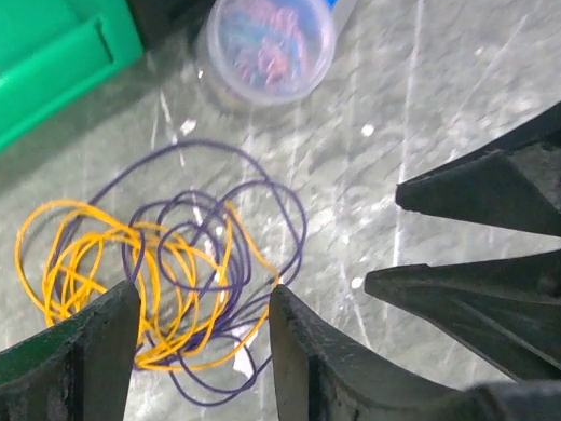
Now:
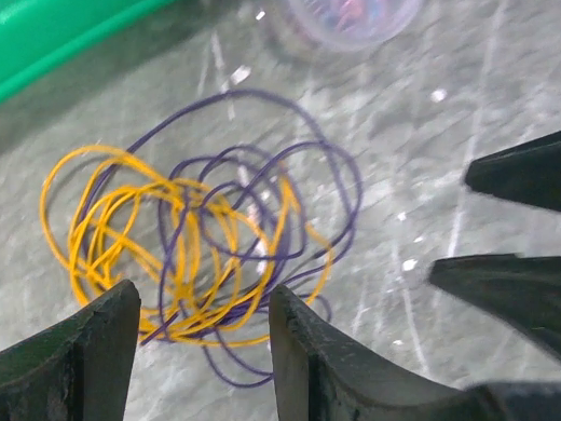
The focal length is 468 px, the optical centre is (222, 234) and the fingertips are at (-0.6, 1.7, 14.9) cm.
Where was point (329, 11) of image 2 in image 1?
[256, 71]
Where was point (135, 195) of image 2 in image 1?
[99, 241]
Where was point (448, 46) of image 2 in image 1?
[372, 87]
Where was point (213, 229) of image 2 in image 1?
[172, 265]
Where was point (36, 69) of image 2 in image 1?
[5, 139]
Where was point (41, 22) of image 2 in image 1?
[9, 99]
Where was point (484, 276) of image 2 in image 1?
[404, 284]
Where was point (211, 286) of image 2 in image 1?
[175, 317]
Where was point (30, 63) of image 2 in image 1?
[0, 134]
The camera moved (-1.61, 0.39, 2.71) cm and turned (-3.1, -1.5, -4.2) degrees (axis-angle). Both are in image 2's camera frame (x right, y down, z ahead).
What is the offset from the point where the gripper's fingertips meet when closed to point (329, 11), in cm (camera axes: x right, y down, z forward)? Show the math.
Match in image 1: (256, 71)
Lens distortion: small
Without the rotation = (256, 71) rotated by (3.1, 1.5, 4.2) degrees = (282, 45)
Shift in x = 282 - 329 = -47 px
Pixels from centre = 282 - 222 = 60 px
Depth = (focal length * move right - pixels from centre * move ahead) / shift = (468 * (-1.61) - 60 * 2.71) / (-47) = (-753.48 - 162.6) / (-47) = -916.08 / (-47) = 19.5 cm
Right of the camera = (x - centre x) * depth / focal length = (329 - 222) * 19.5 / 468 = 4.5 cm
Down from the camera = (y - centre y) * depth / focal length = (11 - 234) * 19.5 / 468 = -9.3 cm
From the fingertips = (right, down, depth) - fingertips = (4.5, -9.3, 19.5) - (-0.6, 1.7, 14.9) = (5.1, -11.0, 4.6) cm
Between the fingers? no
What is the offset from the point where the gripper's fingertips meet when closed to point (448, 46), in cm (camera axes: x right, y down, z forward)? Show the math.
Match in image 1: (372, 87)
Lens distortion: small
Without the rotation = (372, 87) rotated by (3.1, 1.5, 4.2) degrees = (400, 69)
Shift in x = 400 - 448 = -48 px
Pixels from centre = 400 - 222 = 178 px
Depth = (focal length * move right - pixels from centre * move ahead) / shift = (468 * (-1.61) - 178 * 2.71) / (-48) = (-753.48 - 482.38) / (-48) = -1235.86 / (-48) = 25.7 cm
Right of the camera ~ 12.6 cm
Down from the camera ~ -10.5 cm
From the fingertips = (right, down, depth) - fingertips = (12.6, -10.5, 25.7) - (-0.6, 1.7, 14.9) = (13.2, -12.2, 10.8) cm
Between the fingers? no
